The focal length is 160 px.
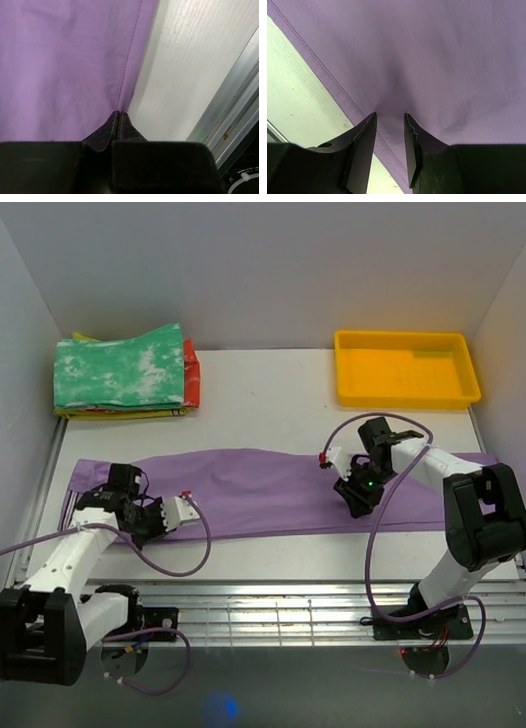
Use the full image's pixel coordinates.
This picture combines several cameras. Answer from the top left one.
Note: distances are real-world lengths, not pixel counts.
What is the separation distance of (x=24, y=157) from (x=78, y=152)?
1.0cm

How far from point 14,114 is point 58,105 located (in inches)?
2.21

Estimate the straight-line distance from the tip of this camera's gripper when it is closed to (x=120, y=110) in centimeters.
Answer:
2.6

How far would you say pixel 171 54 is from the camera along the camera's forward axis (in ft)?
0.48

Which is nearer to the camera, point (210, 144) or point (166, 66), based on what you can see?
point (166, 66)

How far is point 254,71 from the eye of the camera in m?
0.15

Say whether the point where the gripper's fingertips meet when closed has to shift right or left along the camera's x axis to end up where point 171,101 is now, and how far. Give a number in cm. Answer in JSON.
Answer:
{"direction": "right", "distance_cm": 5.2}

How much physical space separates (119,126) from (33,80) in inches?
4.57

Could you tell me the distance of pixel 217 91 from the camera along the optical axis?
0.529 ft

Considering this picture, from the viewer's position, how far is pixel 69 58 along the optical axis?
155 mm

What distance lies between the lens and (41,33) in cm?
14.6

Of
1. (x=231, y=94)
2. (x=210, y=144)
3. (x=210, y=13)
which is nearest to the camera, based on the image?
(x=210, y=13)

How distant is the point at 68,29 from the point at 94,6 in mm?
31

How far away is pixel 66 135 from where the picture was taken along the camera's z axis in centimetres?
19.0

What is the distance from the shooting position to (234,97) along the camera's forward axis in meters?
0.17

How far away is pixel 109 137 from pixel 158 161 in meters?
0.06

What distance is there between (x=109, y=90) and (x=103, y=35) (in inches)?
2.13

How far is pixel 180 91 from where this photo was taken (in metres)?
0.16

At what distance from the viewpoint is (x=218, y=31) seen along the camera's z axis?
0.450ft

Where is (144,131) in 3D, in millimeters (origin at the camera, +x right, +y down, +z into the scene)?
(22, 38, 185)

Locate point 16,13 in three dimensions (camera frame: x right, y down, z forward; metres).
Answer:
(-0.097, -0.076, 0.139)

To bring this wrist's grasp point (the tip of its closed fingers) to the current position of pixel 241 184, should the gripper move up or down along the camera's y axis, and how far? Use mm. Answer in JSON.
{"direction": "down", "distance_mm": 80}

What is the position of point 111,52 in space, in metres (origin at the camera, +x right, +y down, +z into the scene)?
(-0.014, -0.044, 0.151)

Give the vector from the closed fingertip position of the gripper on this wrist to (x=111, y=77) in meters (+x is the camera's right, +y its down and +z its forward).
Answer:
(-0.010, -0.038, 0.012)

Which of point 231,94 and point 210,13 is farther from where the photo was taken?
point 231,94

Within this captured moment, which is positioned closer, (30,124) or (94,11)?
(94,11)

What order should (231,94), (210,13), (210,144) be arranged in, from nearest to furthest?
1. (210,13)
2. (231,94)
3. (210,144)
